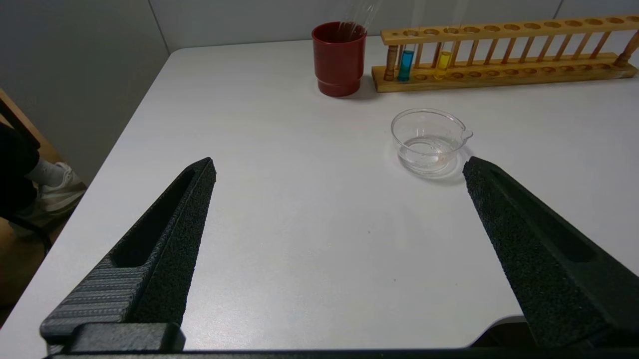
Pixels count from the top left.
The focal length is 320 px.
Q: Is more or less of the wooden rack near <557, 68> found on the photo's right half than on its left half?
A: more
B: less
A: A
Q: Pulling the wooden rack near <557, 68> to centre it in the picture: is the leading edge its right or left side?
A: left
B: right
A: A
